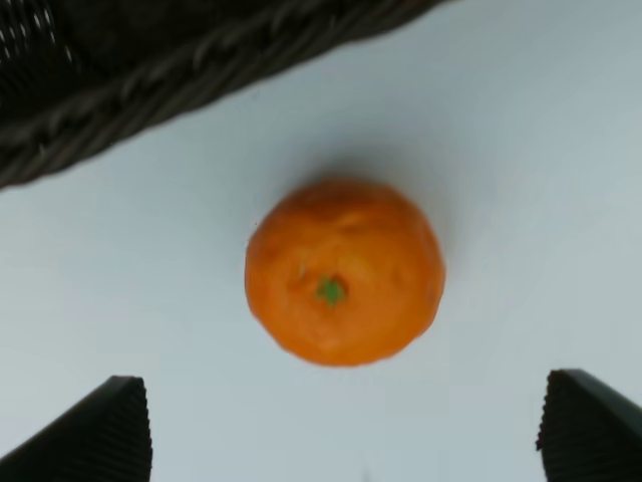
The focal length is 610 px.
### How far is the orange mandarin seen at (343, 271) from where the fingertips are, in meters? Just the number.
0.082

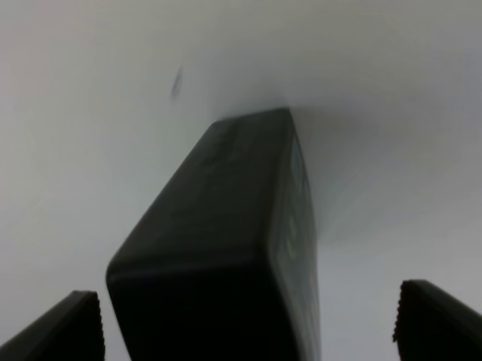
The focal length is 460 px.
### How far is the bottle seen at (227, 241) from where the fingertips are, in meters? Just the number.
0.042

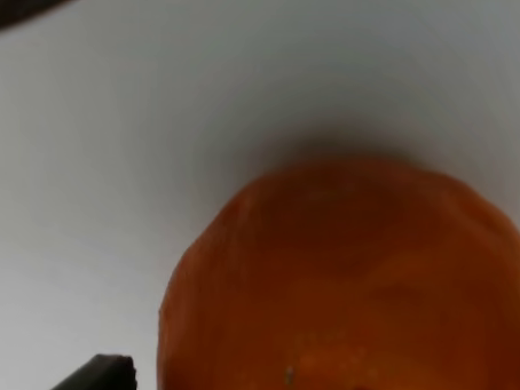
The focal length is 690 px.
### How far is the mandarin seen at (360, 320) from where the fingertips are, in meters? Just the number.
0.022

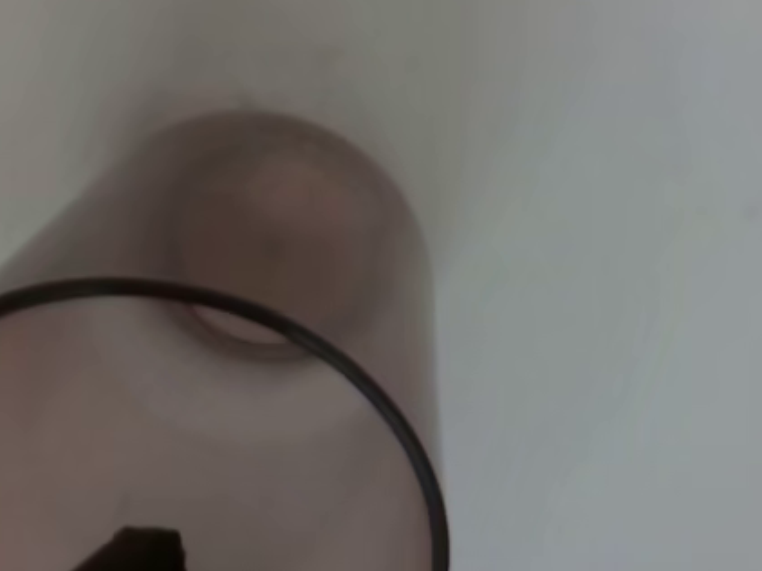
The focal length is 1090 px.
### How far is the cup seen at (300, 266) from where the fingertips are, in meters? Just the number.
0.106

